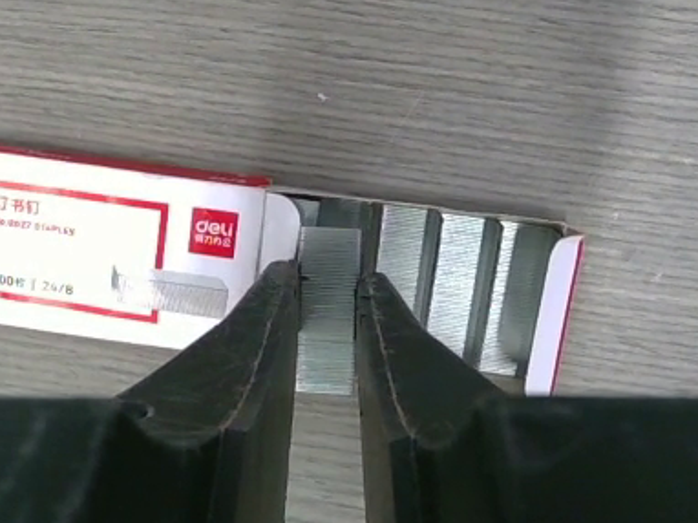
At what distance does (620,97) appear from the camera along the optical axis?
0.152 metres

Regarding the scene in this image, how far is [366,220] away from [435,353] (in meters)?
0.064

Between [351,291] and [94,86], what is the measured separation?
74 millimetres

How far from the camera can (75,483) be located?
3.5cm

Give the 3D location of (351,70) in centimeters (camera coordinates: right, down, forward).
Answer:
(0.1, -4.2, 15.4)

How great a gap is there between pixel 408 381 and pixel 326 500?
3.98 inches

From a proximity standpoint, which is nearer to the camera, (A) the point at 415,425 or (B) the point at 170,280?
(A) the point at 415,425

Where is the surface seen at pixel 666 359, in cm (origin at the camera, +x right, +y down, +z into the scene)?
(7.2, 2.2, 16.5)

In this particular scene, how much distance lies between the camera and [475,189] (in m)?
0.159

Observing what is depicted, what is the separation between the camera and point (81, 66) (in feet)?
0.515

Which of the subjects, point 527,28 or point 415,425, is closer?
point 415,425

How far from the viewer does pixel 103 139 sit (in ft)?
0.527

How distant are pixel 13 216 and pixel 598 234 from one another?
0.129 metres

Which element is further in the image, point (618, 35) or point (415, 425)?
point (618, 35)

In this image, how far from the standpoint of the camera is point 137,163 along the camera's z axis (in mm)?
160

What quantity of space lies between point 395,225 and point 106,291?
65mm

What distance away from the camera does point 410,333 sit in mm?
108

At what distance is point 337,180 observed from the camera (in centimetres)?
16.0

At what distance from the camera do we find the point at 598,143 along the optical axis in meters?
0.155

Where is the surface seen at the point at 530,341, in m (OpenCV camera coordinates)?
(0.040, 0.017, 0.161)

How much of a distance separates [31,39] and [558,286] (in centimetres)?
13.0
